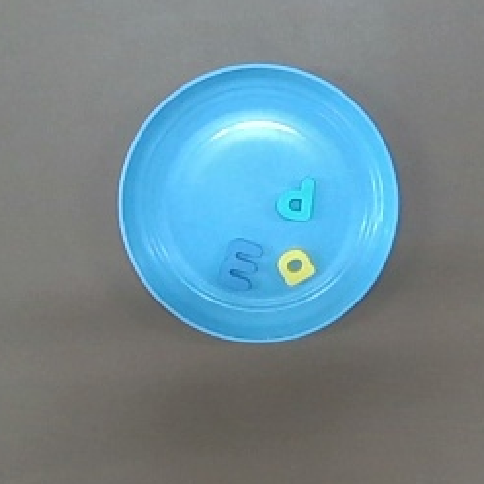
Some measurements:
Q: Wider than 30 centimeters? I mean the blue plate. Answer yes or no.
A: No
